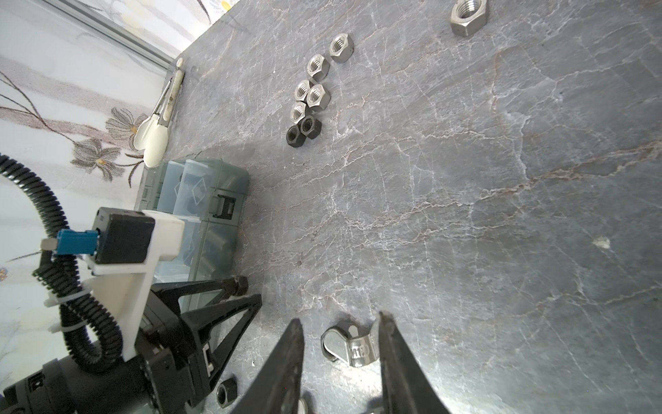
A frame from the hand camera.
Relative to the black hex nut at (311,124), is the silver nut at (467,13) on the left or the right in the image?
right
Compared to the silver nut at (467,13), is the black hex nut at (311,124) down or up on screen?
down
If we drive the gripper forward 10 cm, do the fingertips go past the point where they'd be even with the black hex nut at (311,124)?
no
